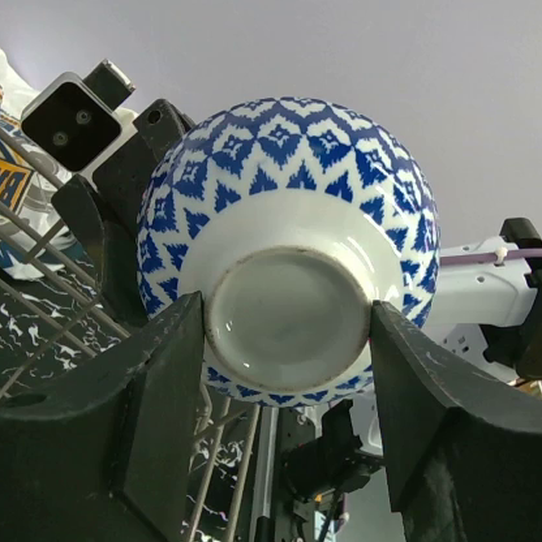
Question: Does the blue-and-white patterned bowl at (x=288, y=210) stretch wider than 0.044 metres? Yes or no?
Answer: yes

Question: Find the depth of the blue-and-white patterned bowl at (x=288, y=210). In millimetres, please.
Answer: 146

